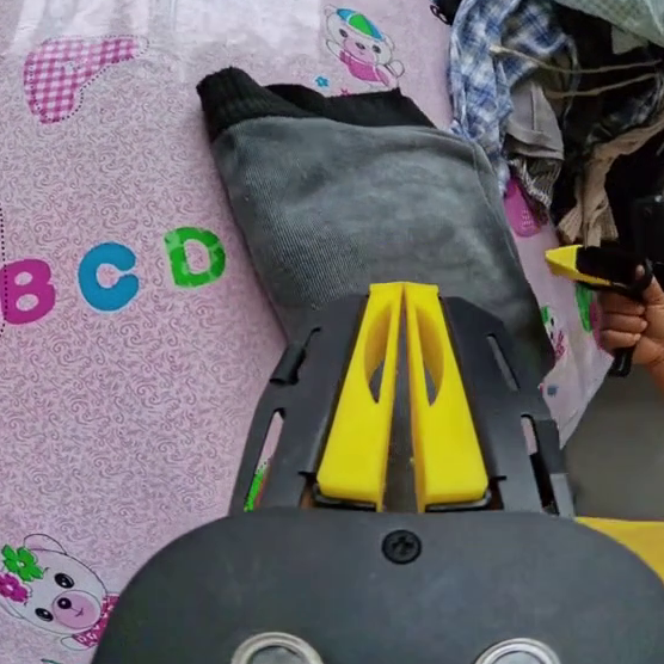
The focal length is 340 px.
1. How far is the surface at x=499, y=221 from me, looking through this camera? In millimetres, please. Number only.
355
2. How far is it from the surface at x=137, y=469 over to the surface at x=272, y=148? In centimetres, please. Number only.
26.7
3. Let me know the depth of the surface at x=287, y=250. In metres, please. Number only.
0.232
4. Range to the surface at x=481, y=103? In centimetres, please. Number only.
41.6
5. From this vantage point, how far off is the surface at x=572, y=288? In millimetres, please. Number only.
668
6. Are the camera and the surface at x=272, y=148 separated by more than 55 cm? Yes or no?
no
